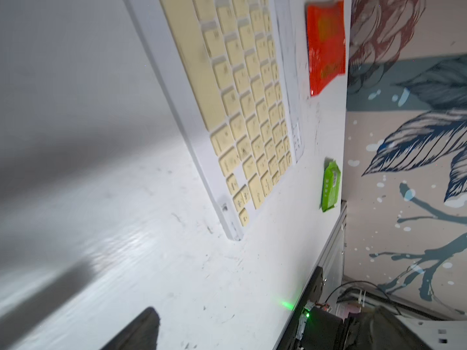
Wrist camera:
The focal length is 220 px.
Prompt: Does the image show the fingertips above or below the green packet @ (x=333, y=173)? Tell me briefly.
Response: The fingertips appear below the green packet @ (x=333, y=173) in the image.

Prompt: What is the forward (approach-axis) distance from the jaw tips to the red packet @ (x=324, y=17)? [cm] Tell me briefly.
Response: Looks like 24.2 centimetres.

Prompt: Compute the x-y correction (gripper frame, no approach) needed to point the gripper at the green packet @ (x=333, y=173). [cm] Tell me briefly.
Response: You'd move 11.9 centimetres right and 5.5 centimetres down.

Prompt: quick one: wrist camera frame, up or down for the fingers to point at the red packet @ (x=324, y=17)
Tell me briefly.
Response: Nudge it up.

